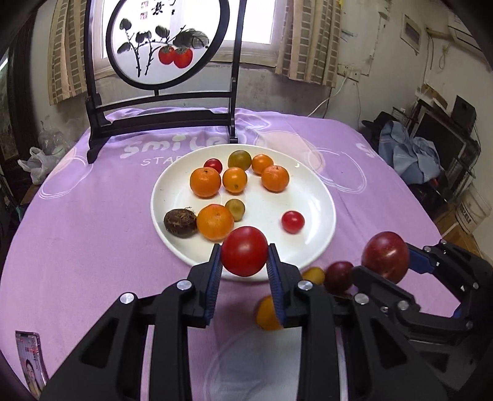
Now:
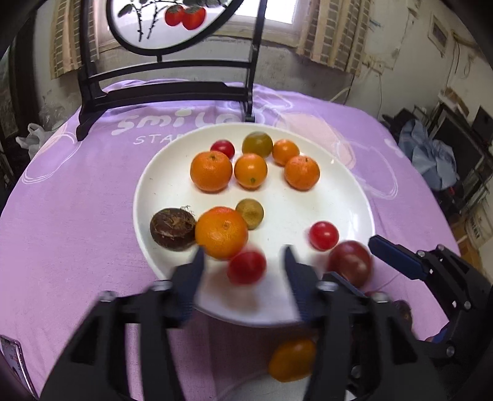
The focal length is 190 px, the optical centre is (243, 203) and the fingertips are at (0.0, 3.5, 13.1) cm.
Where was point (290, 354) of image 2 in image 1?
[272, 306]
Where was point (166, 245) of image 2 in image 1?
[177, 233]
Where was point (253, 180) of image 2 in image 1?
[236, 186]
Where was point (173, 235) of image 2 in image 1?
[182, 224]
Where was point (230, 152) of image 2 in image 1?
[219, 168]
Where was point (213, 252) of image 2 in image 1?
[210, 233]
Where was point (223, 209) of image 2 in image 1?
[215, 205]
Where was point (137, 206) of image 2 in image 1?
[153, 209]
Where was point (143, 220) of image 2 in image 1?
[158, 217]
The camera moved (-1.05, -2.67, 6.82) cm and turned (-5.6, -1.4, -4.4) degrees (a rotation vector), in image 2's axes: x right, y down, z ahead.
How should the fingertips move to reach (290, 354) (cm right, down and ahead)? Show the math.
In image 1: (272, 306)
Lens distortion: too large to triangulate
Depth by eye ~ 9.8 cm
Right of the camera ~ 3.3 cm
Down from the camera ~ 10.4 cm
Offset = (right, down, depth) - fingertips = (3.3, 10.4, 9.8) - (0.0, 3.5, 13.1) = (3.3, 6.9, -3.3) cm
Between the fingers? no
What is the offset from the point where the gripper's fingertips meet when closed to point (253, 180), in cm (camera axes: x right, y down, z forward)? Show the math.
In image 1: (236, 186)
Lens distortion: small
Without the rotation = (236, 186) rotated by (5.6, 1.4, 4.4) degrees = (243, 167)
Disparity in y = 167 - 180 = -13 px
Pixels from centre = 167 - 203 = -36 px
Depth = (focal length * move down - pixels from centre * move ahead) / disparity = (190 * (-2.67) - (-36) * 6.82) / (-13) = (-507.3 - (-245.52)) / (-13) = -261.78 / (-13) = 20.1 cm
Right of the camera = (x - centre x) * depth / focal length = (253 - 243) * 20.1 / 190 = 1.1 cm
Down from the camera = (y - centre y) * depth / focal length = (180 - 203) * 20.1 / 190 = -2.4 cm
Offset = (right, down, depth) - fingertips = (1.1, -2.4, 20.1) - (0.0, 3.5, 13.1) = (1.1, -5.9, 7.0) cm
Between the fingers? no
